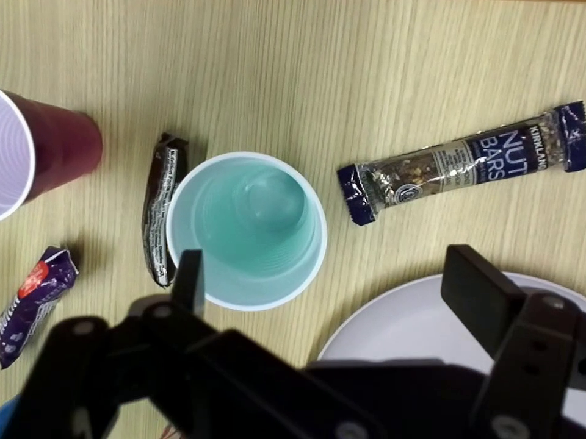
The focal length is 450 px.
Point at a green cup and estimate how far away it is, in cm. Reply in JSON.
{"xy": [245, 209], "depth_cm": 37.0}
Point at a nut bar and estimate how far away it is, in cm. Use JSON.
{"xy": [511, 151], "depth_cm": 31.2}
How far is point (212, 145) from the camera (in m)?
0.371
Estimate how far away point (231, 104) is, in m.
0.363
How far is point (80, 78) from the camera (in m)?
0.383
